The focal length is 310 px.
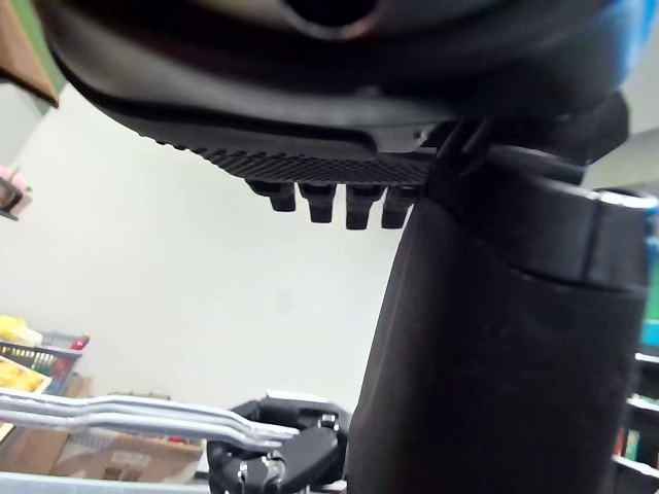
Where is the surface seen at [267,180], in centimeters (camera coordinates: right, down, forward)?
(-2.4, -2.6, 9.6)

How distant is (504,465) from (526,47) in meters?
0.06

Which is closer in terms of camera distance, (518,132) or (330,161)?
(518,132)

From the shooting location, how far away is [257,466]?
229 mm

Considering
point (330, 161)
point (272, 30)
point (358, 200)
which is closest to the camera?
point (272, 30)

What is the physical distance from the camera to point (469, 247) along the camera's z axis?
48 millimetres

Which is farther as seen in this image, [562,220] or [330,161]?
[330,161]

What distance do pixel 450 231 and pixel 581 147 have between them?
2.4cm

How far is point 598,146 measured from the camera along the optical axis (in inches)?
2.15

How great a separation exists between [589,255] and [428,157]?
3.1cm

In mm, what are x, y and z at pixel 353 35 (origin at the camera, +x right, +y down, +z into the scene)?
(1, -26, 36)

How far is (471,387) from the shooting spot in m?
0.05

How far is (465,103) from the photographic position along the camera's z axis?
1.67 inches

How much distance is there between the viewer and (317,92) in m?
0.04

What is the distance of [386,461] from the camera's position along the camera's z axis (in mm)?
59

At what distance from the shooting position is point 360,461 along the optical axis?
0.213 feet

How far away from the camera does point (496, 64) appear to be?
3.8cm

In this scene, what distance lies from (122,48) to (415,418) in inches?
2.69

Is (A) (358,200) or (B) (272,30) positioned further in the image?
(A) (358,200)

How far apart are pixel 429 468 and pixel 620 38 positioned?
0.07m

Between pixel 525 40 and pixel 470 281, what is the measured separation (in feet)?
0.10

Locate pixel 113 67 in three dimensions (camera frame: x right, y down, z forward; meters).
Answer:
(-0.034, -0.029, 0.045)

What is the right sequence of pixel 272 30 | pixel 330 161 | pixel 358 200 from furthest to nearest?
1. pixel 358 200
2. pixel 330 161
3. pixel 272 30
